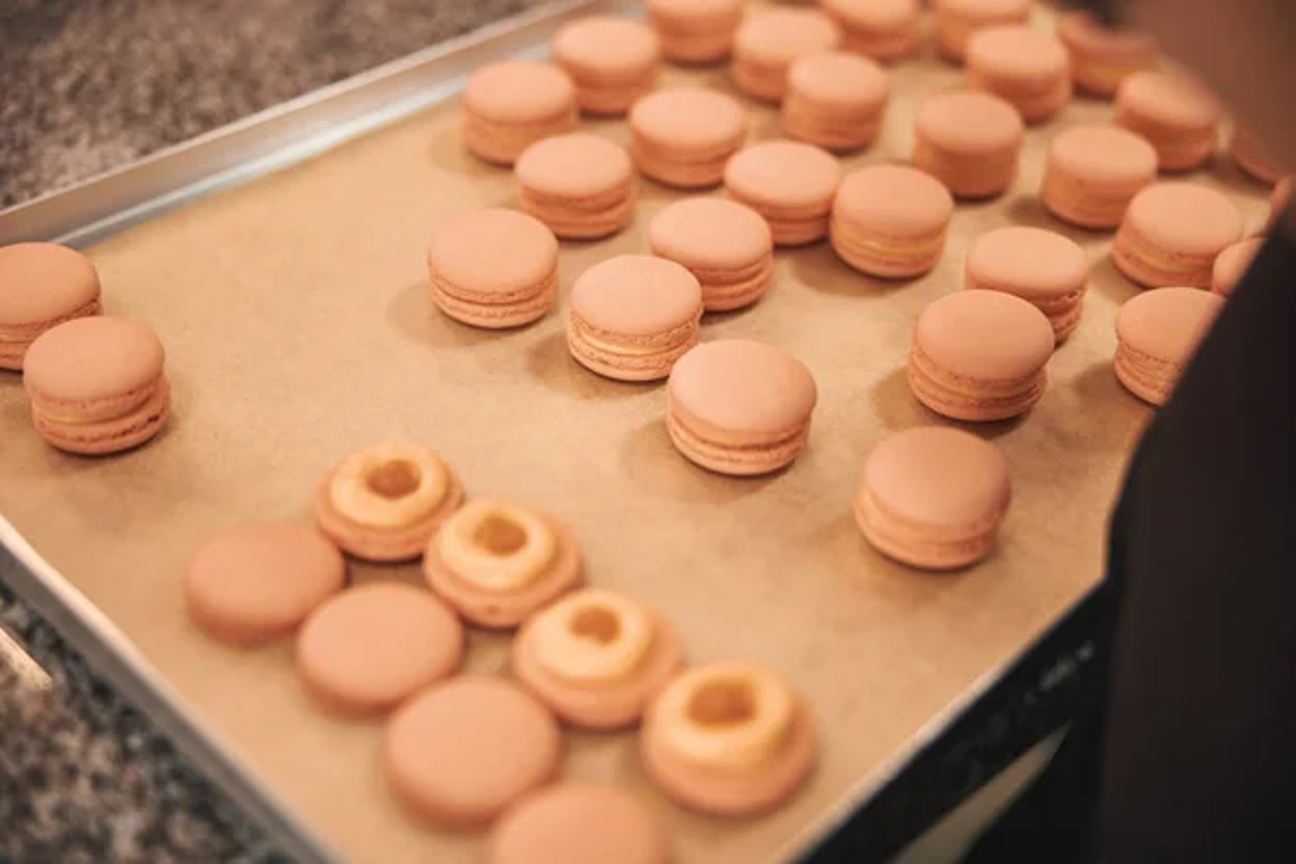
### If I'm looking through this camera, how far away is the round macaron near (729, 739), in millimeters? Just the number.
503

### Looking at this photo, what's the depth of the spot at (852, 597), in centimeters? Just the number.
56.2

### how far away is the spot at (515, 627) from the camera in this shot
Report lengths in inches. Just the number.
21.6

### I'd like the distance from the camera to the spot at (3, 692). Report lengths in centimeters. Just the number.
53.0

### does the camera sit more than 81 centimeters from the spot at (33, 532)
No

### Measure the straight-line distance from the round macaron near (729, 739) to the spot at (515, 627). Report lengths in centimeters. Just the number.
7.8

